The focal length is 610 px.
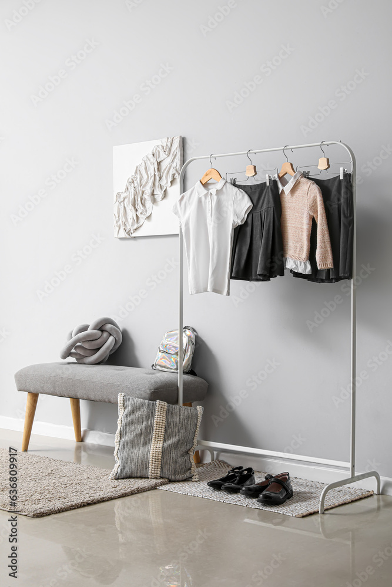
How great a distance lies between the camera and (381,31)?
2.73 metres

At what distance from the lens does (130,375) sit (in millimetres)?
3076

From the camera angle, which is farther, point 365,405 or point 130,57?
point 130,57

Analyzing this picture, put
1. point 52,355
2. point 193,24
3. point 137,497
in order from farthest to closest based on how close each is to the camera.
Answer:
point 52,355 → point 193,24 → point 137,497

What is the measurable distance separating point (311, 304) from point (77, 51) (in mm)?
2222

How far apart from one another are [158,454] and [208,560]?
93cm

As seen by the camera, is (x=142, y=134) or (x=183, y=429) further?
(x=142, y=134)

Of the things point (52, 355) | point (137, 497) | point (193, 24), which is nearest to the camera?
point (137, 497)

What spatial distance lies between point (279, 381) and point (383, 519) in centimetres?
86

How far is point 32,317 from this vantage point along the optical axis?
4031mm

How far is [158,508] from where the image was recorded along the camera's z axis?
2.46 meters

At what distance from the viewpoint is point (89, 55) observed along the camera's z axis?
3766 mm

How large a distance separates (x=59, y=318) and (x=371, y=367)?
6.67ft

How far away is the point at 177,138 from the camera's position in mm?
3336

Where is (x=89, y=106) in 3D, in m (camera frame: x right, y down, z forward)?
(-0.66, -1.16, 3.76)

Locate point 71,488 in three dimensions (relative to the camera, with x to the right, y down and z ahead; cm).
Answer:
(-55, 86, 269)

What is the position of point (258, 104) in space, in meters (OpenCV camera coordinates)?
(0.32, -0.96, 3.09)

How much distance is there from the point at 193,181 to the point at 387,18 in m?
1.22

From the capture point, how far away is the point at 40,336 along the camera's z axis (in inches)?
157

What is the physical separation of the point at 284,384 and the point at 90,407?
1.32m

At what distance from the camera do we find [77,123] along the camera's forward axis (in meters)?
3.82

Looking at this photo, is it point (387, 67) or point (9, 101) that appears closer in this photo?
point (387, 67)

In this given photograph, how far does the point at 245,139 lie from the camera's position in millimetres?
3131
